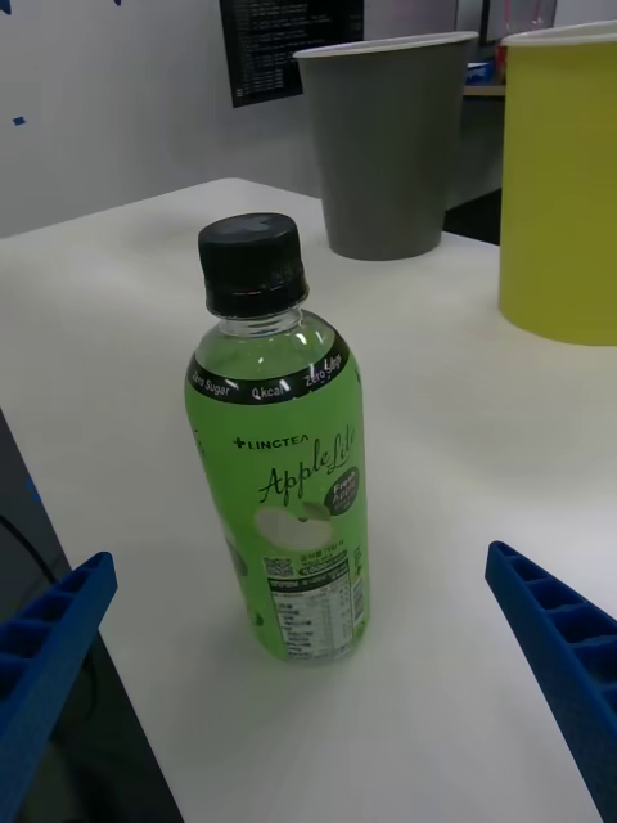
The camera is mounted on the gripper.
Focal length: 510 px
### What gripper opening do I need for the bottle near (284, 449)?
~58 millimetres

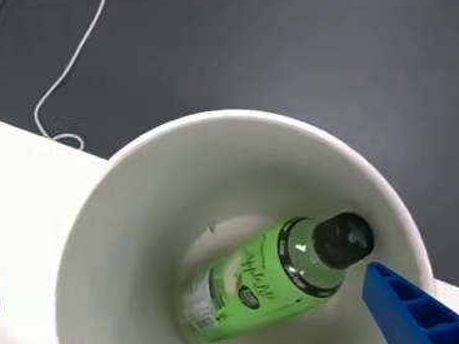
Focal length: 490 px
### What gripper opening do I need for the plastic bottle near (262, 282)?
~61 millimetres

